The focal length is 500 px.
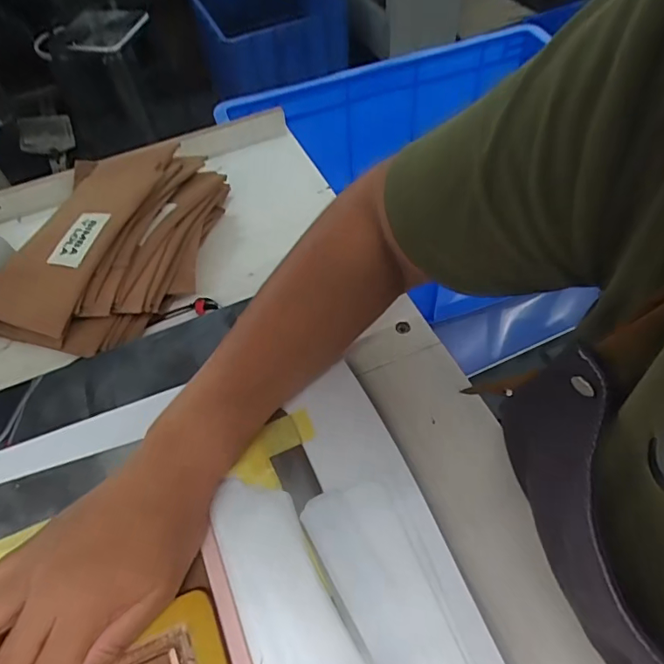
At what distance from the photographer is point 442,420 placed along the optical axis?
1.186 feet

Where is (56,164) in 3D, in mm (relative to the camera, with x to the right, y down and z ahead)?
(-1104, -666, 2045)

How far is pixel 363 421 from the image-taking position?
0.35m

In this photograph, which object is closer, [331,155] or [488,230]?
[488,230]

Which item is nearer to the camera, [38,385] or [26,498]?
[26,498]

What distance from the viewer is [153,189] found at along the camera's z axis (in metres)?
0.47

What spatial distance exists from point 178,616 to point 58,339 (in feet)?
0.80

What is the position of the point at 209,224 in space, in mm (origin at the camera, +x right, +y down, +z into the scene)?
(-122, -106, 505)

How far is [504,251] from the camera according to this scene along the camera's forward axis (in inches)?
10.79

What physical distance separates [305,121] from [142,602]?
74.5 centimetres

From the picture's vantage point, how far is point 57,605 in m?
0.24

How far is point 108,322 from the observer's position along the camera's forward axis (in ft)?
1.35

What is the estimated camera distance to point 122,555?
257 mm

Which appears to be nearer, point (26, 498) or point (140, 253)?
point (26, 498)

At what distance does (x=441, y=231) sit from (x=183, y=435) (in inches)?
7.63

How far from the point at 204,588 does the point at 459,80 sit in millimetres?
846

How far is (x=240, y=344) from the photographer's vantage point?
32.0 centimetres

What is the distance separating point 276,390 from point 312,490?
0.07 meters

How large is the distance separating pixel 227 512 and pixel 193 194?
30.6cm

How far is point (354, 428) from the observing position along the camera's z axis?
347mm

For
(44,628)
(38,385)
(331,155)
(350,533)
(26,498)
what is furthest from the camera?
(331,155)

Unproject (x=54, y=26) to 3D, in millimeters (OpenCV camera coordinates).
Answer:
(-1111, -1216, 2081)

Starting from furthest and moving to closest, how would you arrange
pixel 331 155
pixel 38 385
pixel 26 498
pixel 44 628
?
pixel 331 155 > pixel 38 385 > pixel 26 498 > pixel 44 628
